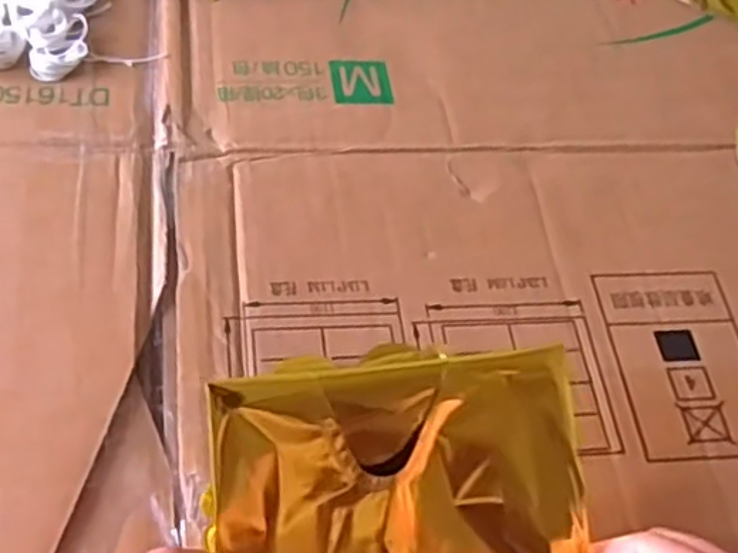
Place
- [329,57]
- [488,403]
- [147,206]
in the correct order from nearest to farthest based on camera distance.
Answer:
[488,403], [147,206], [329,57]

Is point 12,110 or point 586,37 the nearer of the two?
point 12,110

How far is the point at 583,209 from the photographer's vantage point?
443 mm

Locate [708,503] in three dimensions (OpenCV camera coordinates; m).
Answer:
(0.143, 0.096, 0.384)

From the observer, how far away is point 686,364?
411mm

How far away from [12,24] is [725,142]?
40.4 cm

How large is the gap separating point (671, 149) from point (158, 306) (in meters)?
0.292

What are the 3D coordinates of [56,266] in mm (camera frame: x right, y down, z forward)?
(-146, -4, 367)

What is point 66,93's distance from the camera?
0.419 metres

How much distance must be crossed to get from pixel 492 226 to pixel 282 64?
149 mm

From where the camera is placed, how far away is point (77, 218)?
382 mm

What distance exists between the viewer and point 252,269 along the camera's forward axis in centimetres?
38.8

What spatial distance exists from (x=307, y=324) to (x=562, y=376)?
116 mm

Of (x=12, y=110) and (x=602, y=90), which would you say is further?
(x=602, y=90)

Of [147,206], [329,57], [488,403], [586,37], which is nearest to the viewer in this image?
[488,403]

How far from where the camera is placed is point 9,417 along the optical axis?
13.06 inches

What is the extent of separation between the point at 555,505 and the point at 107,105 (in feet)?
0.949

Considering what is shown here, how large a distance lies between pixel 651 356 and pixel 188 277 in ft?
0.727

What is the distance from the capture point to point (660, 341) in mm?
416

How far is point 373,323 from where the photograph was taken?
1.273 ft

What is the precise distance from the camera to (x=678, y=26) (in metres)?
0.528

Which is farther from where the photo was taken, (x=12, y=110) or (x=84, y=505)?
(x=12, y=110)

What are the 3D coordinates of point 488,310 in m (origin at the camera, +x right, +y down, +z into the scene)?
(0.056, 0.015, 0.403)
